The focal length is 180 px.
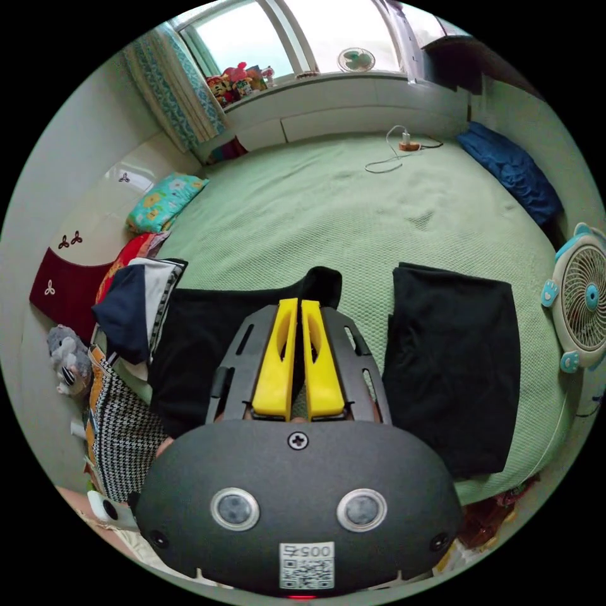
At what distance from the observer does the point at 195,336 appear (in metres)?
0.343

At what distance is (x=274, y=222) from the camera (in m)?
0.446

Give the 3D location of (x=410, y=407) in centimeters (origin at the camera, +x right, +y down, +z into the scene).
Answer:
(13.4, 13.0, 17.8)

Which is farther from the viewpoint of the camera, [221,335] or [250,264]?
[250,264]

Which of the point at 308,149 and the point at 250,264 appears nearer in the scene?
the point at 250,264

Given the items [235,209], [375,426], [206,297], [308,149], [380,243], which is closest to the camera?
[375,426]

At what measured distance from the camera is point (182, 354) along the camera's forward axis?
0.333 m

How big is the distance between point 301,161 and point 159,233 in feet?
2.543

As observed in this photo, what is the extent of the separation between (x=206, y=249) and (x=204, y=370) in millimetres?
368

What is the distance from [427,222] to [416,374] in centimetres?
33.6

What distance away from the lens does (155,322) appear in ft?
1.276

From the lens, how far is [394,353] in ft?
0.708

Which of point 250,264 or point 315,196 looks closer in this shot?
point 250,264

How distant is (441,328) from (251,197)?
689 mm

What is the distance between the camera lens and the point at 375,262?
1.002ft

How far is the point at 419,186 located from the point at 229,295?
605 millimetres

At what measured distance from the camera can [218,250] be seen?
461 mm

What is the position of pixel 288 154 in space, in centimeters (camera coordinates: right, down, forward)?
(-9.1, -81.7, 74.4)

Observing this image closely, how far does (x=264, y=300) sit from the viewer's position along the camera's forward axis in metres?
0.327

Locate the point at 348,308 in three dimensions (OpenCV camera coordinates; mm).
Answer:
(69, 6, 281)

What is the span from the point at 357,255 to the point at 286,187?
0.433 metres

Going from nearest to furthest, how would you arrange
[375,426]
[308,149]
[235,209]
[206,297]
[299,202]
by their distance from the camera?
[375,426]
[206,297]
[299,202]
[235,209]
[308,149]

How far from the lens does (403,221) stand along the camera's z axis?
33.5 cm
